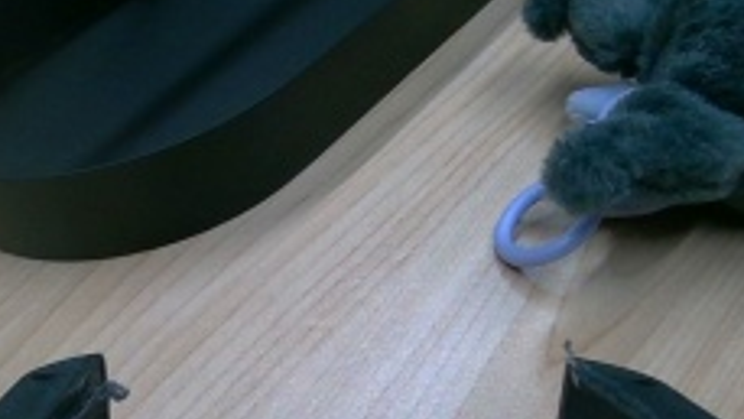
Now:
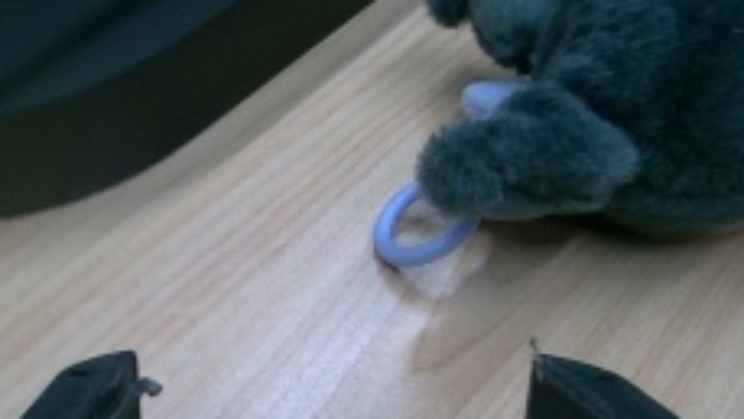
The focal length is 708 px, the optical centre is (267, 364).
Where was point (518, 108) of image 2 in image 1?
[636, 108]
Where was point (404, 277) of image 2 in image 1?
[528, 277]
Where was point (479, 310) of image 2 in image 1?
[606, 303]
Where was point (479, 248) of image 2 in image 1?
[599, 244]
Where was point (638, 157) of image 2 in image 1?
out of view
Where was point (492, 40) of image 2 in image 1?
[594, 48]
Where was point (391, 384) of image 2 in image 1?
[528, 377]
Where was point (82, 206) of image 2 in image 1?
[213, 234]
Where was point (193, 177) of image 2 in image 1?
[313, 200]
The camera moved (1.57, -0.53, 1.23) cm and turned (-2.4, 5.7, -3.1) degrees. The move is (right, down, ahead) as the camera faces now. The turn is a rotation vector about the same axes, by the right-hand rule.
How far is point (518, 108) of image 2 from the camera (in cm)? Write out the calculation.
In image 1: (636, 108)
Lens distortion: small
Corrected for the turn = (636, 108) rotated by (2.4, -5.7, 3.1) degrees = (569, 105)
Parallax in x = 569 - 518 = 51 px
Pixels from centre = 569 - 267 = 302 px
Depth = (focal length · move right - pixels from centre · move ahead) / parallax = (708 · 1.57 - 302 · 1.23) / 51 = (1111.56 - 371.46) / 51 = 740.1 / 51 = 14.5 cm
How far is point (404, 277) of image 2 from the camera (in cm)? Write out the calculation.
In image 1: (528, 277)
Lens distortion: small
Corrected for the turn = (528, 277) rotated by (2.4, -5.7, 3.1) degrees = (457, 262)
Parallax in x = 457 - 404 = 53 px
Pixels from centre = 457 - 267 = 190 px
Depth = (focal length · move right - pixels from centre · move ahead) / parallax = (708 · 1.57 - 190 · 1.23) / 53 = (1111.56 - 233.7) / 53 = 877.86 / 53 = 16.6 cm
